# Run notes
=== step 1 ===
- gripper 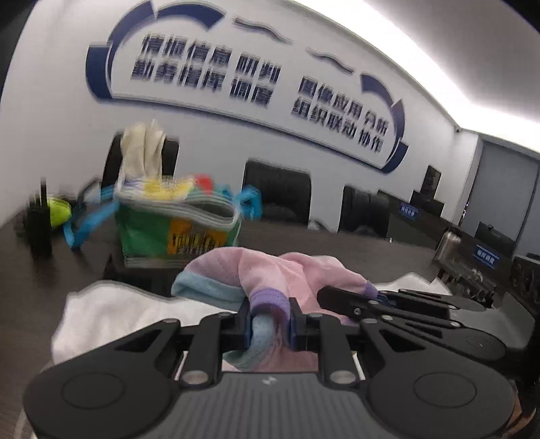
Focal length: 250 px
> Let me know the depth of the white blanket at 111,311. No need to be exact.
The camera is 0.3 m from the white blanket at 111,311.
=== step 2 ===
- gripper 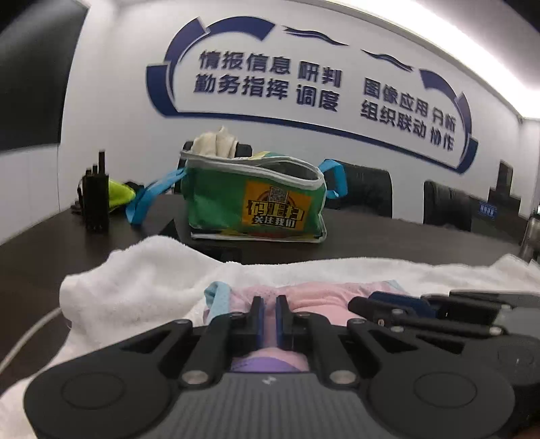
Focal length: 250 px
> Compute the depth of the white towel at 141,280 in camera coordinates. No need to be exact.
Somewhere near 0.2 m.
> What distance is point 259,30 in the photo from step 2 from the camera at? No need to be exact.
About 1.8 m.
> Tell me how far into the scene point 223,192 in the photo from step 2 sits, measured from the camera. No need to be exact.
0.5 m.
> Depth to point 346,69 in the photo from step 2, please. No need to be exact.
2.0 m.
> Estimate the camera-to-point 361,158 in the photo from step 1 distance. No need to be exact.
Somewhere near 2.9 m.
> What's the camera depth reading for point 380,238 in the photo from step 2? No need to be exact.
Looks like 0.6 m.
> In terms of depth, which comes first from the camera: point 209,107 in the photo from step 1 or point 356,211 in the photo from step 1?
Point 356,211 in the photo from step 1 is nearer the lens.
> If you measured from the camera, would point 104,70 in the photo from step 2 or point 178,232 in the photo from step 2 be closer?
Point 178,232 in the photo from step 2, I think.
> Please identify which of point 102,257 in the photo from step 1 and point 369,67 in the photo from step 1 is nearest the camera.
Point 102,257 in the photo from step 1.
